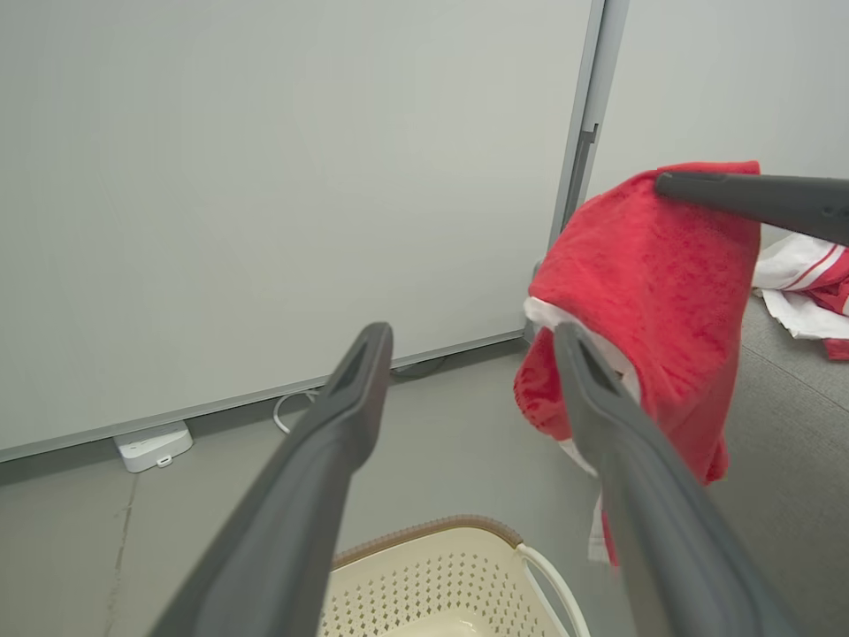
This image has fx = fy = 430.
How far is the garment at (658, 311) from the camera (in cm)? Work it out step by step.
True size ≈ 9.0 cm
Opposite edges: (530, 293), (740, 324)
Apparent size = √((740 - 530)² + (324 - 293)²) = 212 px
Depth = focal length · true size / apparent size = 430 · 9.0 / 212 = 18.3 cm
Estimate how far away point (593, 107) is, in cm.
76.6
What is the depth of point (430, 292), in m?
0.781
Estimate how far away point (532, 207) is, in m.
0.804
